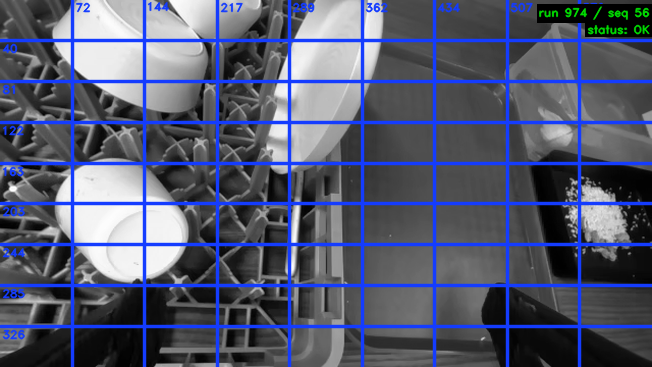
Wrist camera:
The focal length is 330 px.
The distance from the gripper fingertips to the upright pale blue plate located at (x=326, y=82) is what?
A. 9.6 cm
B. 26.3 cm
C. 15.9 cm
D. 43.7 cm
B
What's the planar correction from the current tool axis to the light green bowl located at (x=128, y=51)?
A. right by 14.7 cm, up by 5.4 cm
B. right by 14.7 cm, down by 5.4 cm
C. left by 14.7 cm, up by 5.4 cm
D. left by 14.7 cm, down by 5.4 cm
C
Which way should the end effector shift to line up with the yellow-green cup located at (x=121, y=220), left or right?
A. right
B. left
B
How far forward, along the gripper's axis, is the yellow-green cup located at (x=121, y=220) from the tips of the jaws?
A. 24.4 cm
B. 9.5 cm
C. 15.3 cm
B
